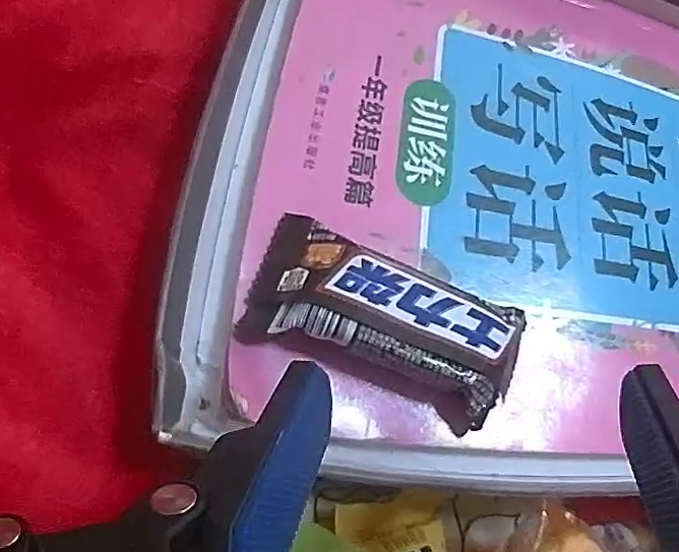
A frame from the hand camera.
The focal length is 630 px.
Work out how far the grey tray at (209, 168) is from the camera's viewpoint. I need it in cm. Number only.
18.0

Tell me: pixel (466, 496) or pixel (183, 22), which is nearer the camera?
pixel (466, 496)

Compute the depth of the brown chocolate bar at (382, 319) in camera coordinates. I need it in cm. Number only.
17.3

